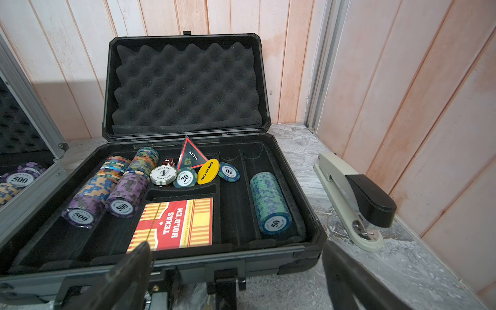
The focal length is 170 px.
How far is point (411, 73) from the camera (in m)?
0.270
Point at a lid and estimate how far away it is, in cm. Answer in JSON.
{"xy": [186, 84], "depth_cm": 38.5}
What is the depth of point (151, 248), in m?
0.193
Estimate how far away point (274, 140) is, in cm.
32.5
